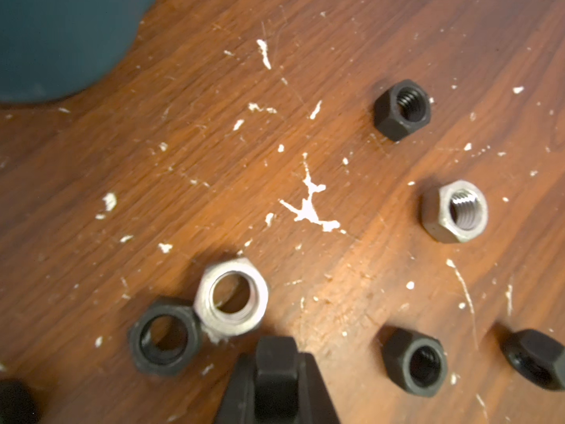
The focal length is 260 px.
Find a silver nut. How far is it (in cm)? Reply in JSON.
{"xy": [455, 205], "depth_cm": 12.1}
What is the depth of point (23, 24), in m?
0.09
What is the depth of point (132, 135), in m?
0.10
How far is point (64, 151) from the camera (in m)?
0.09
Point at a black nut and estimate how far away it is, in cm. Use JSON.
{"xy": [402, 105], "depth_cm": 12.0}
